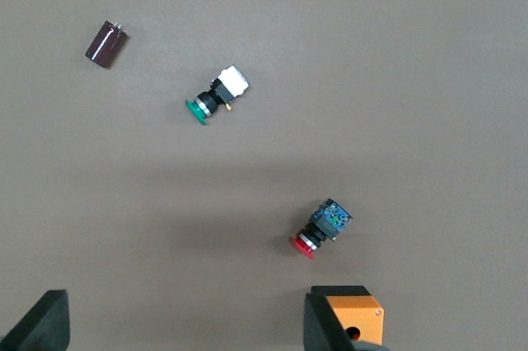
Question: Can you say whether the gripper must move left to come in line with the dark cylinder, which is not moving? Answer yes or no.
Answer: Yes.

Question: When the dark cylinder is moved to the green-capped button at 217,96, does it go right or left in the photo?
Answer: right

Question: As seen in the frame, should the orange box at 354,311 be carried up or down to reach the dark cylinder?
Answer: up

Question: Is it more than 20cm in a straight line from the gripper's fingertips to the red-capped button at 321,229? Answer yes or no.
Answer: Yes.

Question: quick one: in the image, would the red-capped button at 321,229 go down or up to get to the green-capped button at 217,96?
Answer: up

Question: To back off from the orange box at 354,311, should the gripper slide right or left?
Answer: left

